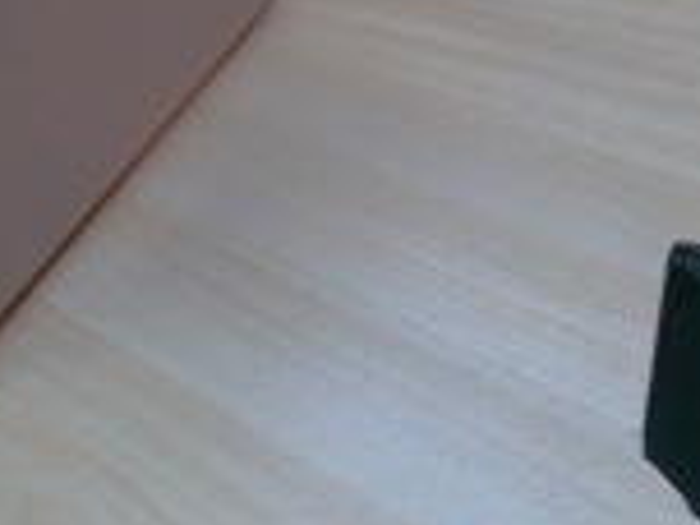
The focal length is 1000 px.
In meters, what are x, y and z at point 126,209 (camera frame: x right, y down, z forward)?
(-0.052, -0.012, 0.228)

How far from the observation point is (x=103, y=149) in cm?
22.0

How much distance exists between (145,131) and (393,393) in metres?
0.086

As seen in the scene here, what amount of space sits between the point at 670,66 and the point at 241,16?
0.315ft

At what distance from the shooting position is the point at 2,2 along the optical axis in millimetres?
178

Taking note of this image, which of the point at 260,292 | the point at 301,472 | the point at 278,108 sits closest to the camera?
the point at 301,472

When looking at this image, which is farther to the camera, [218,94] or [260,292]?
[218,94]

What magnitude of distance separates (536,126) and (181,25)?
0.081m

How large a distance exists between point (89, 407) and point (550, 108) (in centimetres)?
11.6

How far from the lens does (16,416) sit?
0.206 m

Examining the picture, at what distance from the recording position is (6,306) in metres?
0.216

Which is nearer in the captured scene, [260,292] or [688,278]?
[688,278]

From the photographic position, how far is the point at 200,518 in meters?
0.188

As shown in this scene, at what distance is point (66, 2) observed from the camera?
0.629 ft

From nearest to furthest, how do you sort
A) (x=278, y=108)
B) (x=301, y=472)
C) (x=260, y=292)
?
(x=301, y=472)
(x=260, y=292)
(x=278, y=108)

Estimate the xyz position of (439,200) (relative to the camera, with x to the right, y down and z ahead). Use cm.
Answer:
(1.8, -1.3, 21.3)

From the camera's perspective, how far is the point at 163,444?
197 millimetres

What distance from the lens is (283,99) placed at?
0.775ft

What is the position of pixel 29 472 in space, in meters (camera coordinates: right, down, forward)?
(-0.066, 0.043, 0.199)

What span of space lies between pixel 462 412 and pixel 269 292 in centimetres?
4.8

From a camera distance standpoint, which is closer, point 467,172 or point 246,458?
point 246,458

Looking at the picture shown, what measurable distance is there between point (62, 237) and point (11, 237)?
15mm

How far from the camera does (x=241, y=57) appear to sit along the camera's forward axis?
24.6cm
